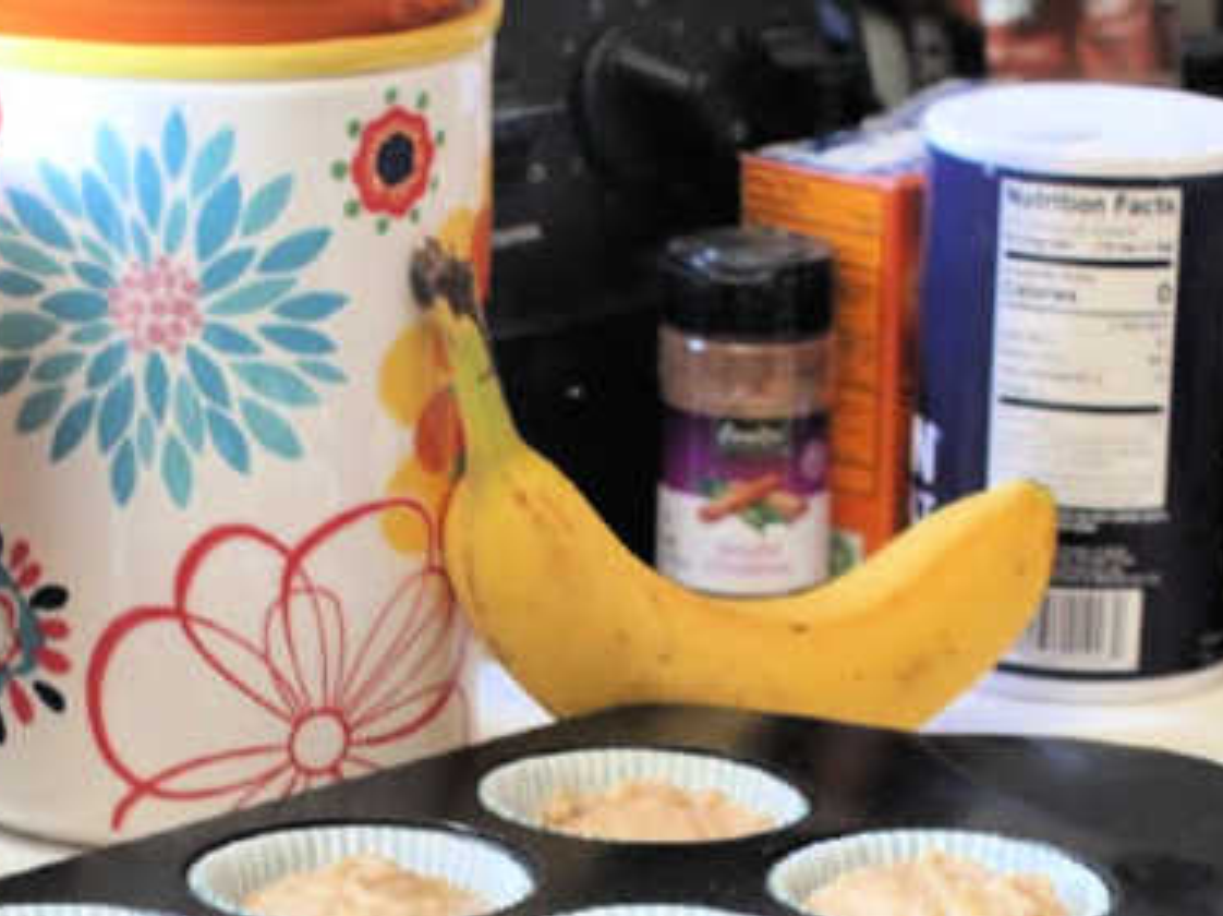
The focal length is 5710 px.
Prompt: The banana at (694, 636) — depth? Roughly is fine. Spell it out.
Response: one hundred twenty centimetres

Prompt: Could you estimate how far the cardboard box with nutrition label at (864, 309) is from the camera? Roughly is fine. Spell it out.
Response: one hundred thirty-one centimetres

